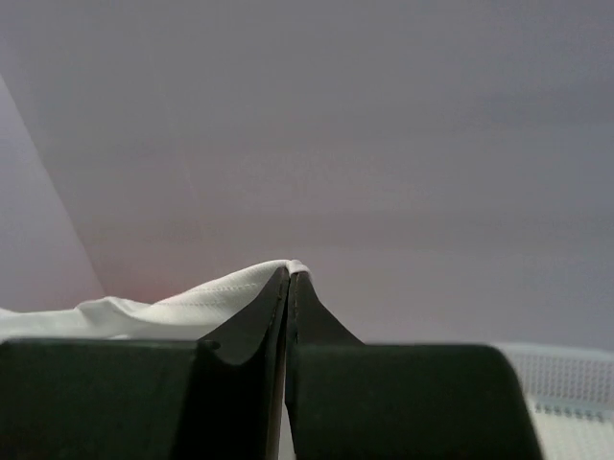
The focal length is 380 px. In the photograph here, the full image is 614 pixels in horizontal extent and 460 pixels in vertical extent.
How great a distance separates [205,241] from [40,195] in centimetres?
40.3

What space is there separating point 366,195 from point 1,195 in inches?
29.51

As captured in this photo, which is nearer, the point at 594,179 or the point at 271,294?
the point at 271,294

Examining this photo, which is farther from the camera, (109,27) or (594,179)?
(109,27)

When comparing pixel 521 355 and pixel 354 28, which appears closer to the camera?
pixel 354 28

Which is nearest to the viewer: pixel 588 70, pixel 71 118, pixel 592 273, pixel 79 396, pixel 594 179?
pixel 79 396

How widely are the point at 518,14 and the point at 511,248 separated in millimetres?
345

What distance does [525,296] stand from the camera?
652 millimetres

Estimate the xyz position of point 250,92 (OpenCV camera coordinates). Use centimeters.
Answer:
(-9.5, -24.2, 63.2)

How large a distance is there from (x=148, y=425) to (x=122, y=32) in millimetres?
788

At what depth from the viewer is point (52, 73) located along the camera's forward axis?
737 millimetres

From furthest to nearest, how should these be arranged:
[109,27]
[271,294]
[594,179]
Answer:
[109,27]
[594,179]
[271,294]

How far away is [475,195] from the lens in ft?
1.965

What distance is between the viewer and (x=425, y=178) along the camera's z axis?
0.611 meters

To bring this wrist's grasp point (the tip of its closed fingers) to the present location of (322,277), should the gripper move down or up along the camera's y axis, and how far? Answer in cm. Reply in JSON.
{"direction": "down", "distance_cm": 6.8}

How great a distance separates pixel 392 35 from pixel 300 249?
1.333 ft

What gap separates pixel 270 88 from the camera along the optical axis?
617mm

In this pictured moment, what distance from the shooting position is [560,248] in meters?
0.596

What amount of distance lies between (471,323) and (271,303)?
703 millimetres

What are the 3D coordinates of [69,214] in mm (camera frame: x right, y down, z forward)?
(-583, -53, 913)

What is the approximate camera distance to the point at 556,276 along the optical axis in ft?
2.031

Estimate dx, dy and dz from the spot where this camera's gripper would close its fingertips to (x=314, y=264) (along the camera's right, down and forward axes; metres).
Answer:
(0.020, 0.042, 0.610)

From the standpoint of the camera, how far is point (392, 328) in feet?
2.532

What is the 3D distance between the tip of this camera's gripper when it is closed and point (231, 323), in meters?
0.062

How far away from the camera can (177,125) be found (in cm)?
70.5

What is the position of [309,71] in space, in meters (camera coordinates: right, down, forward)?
(0.003, -0.258, 0.586)

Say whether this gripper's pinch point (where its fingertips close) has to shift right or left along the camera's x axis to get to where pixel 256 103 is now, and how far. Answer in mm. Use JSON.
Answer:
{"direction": "left", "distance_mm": 80}
